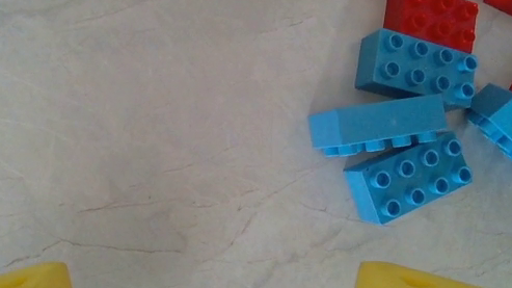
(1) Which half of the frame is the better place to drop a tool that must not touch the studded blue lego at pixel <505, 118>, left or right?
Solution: left
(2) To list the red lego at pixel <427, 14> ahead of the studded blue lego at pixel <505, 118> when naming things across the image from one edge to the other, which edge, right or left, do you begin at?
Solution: left
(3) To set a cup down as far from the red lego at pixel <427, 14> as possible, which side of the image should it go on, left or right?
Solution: left
